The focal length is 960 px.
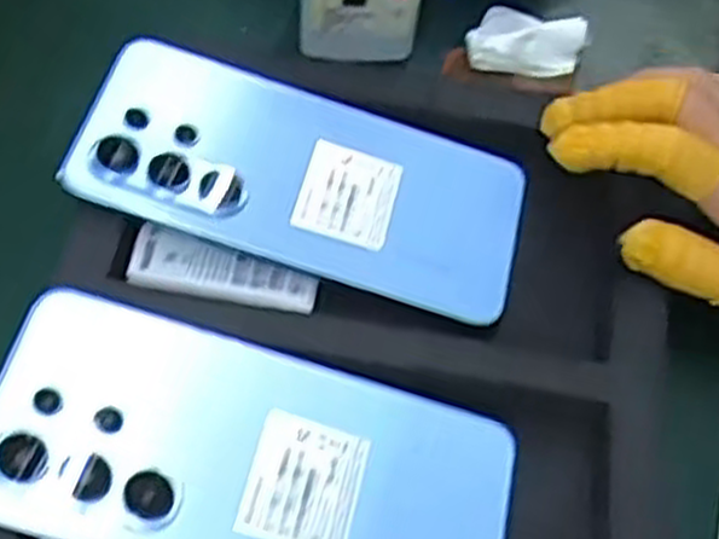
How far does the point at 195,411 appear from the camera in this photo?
31.7cm

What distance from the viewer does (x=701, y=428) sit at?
35.0cm

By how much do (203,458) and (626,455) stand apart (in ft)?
0.468

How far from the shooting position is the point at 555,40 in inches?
17.13

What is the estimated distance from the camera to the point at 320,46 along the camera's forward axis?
1.413ft

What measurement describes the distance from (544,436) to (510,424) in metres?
0.012

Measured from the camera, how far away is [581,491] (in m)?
0.325

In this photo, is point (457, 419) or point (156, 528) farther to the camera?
point (457, 419)

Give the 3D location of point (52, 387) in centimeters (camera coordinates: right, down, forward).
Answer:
(-9.9, 3.8, 30.8)

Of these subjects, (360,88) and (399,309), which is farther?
(360,88)

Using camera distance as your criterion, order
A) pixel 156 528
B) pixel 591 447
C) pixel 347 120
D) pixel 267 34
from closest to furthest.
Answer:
pixel 156 528 → pixel 591 447 → pixel 347 120 → pixel 267 34

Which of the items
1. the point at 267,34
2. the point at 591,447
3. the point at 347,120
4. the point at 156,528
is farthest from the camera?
the point at 267,34

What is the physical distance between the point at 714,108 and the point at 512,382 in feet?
0.421

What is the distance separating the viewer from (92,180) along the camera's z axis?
34.9 centimetres

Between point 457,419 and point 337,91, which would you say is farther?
point 337,91

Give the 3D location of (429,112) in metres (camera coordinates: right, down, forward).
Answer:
(0.029, -0.064, 0.391)

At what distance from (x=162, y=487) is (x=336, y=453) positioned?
0.057m

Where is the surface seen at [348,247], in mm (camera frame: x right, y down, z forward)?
(-4, -9, 359)

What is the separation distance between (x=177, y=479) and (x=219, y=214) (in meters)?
0.100

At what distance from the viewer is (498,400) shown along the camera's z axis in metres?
0.333

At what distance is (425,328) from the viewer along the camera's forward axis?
344 millimetres

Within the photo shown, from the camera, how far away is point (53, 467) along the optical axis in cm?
29.7
